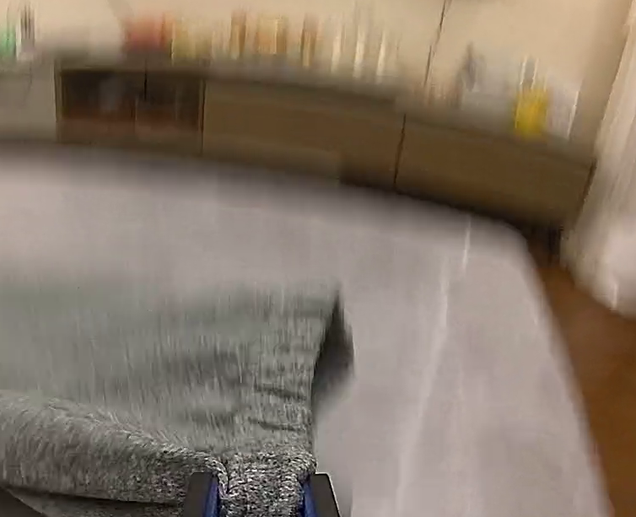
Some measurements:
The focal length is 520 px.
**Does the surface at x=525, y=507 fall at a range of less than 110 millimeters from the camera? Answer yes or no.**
no

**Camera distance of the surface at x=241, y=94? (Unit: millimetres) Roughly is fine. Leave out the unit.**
1417

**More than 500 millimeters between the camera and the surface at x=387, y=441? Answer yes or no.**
no

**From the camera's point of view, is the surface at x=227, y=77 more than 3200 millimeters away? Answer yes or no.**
no

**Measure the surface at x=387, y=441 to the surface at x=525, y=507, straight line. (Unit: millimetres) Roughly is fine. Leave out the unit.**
89

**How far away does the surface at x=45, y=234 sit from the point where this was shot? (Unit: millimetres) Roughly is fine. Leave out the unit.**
415

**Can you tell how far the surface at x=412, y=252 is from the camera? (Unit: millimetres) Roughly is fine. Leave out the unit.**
477

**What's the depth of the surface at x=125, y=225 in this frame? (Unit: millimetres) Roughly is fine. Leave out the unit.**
444

